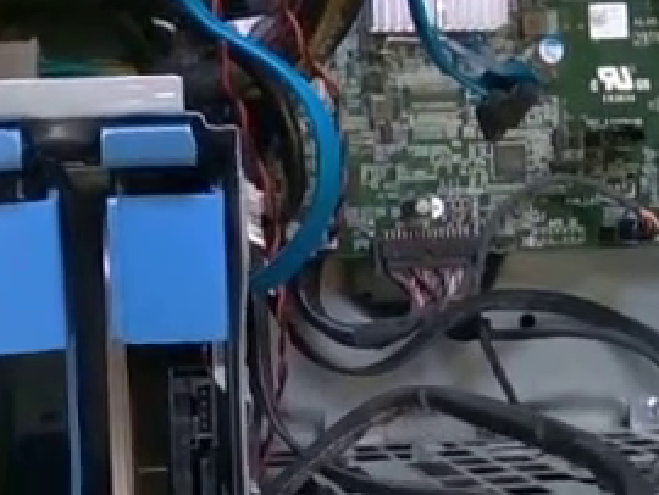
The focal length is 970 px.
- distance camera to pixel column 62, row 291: 17 centimetres
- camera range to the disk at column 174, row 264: 17 centimetres
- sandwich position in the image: Sandwich not visible
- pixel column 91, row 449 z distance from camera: 19 centimetres
